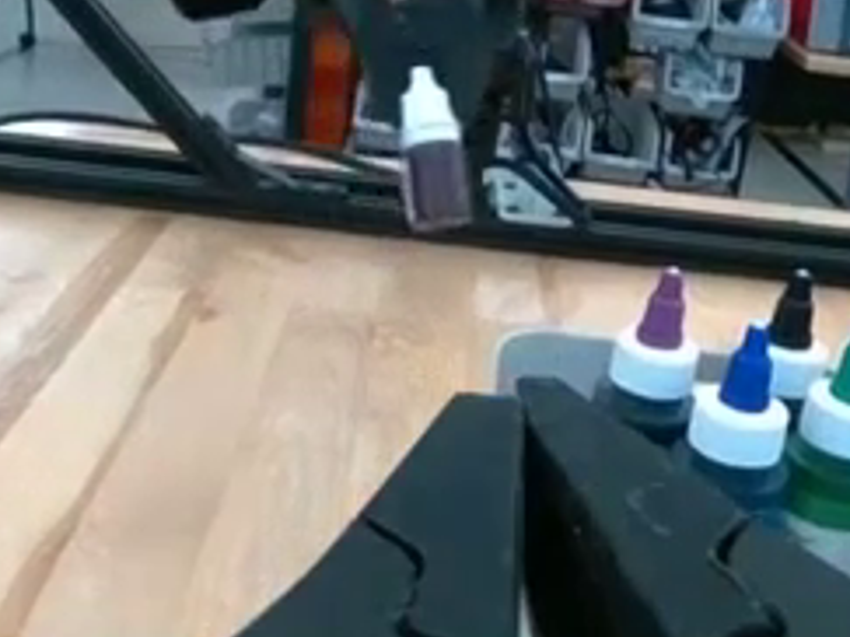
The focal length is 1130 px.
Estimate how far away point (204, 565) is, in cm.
39.2
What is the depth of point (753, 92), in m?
2.272
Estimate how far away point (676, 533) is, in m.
0.073
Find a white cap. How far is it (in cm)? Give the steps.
Location: (736, 435)
Endpoints: (689, 419), (785, 441)
Size in pixels = √((785 - 689)² + (441 - 419)²) = 98 px
Physical size ≈ 2.7 cm
Depth = focal length × physical size / size in pixels = 1130 × 2.7 / 98 = 31.1 cm
